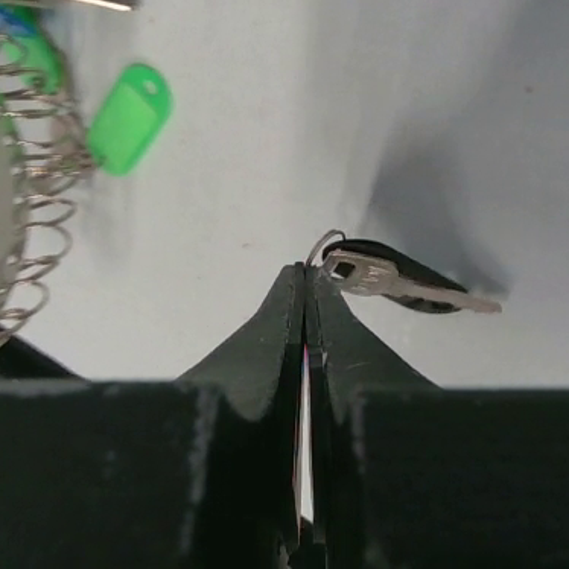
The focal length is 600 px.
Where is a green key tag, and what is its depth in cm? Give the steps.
Location: (137, 108)
Edge pixels: (102, 103), (155, 136)
Size in pixels = sqrt((155 - 102)**2 + (136 - 103)**2) = 62 px
Actual size ~ 2.3 cm
Depth = focal length * actual size / size in pixels = 600 * 2.3 / 62 = 22.3 cm
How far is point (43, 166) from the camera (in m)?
0.236
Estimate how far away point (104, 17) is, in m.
0.198
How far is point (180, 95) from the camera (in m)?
0.197
